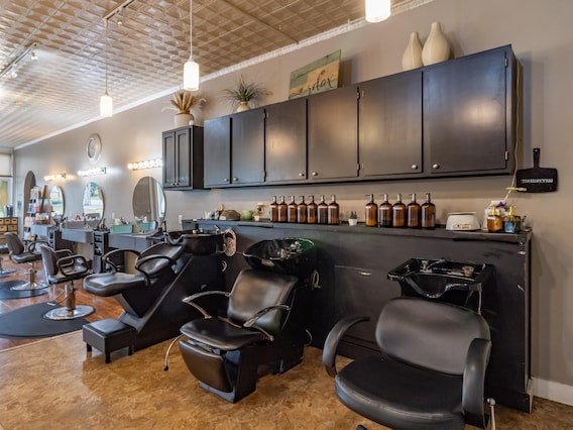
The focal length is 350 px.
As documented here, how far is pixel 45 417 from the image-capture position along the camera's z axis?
7.13 feet

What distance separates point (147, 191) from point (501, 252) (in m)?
5.05

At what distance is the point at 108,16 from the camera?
3255mm

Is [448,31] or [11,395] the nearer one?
[11,395]

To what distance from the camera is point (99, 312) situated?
14.2 ft

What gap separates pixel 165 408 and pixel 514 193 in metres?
2.86

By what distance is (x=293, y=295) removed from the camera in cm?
272

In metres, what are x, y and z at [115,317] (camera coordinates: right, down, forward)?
(-2.04, 1.22, 4.13)

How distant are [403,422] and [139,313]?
255 cm

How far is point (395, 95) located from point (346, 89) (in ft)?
1.51

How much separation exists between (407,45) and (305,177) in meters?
1.43

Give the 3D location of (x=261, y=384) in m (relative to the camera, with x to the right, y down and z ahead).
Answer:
(-0.19, 1.27, 2.65)

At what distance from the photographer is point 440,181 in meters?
2.91

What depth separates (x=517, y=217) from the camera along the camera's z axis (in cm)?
240

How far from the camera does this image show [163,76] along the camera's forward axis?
4.78m

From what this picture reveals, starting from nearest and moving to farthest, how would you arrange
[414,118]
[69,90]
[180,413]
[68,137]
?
[180,413]
[414,118]
[69,90]
[68,137]

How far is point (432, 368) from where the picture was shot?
6.32 ft

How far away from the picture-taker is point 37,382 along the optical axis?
2.59 metres

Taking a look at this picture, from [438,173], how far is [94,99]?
5618 mm

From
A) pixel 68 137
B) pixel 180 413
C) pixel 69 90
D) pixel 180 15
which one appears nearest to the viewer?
pixel 180 413

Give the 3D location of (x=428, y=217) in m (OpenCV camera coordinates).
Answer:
(1.09, 0.02, 2.75)

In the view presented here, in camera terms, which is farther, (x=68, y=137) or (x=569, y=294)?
(x=68, y=137)
